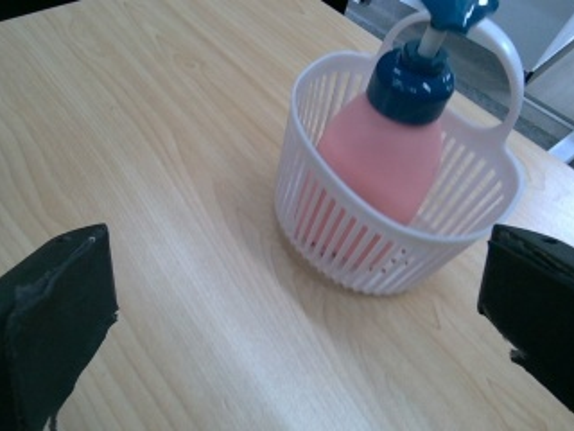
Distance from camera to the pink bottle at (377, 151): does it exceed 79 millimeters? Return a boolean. true
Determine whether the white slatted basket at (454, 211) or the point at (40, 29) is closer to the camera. white slatted basket at (454, 211)
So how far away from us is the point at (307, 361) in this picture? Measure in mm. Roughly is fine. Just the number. 230
